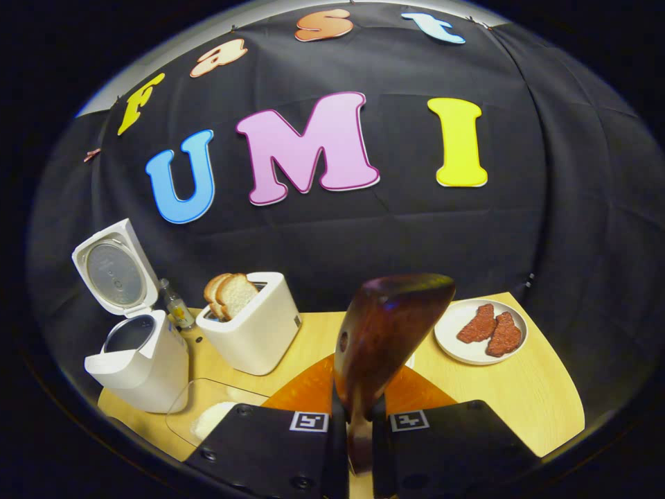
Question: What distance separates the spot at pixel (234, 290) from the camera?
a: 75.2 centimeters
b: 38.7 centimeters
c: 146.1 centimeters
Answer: b

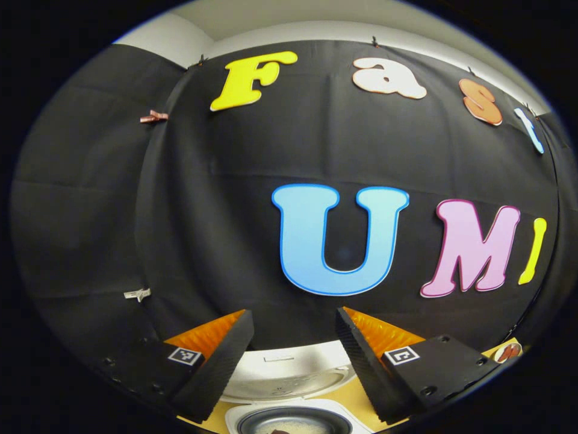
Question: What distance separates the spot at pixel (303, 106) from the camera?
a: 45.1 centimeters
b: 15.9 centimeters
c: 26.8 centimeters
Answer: a

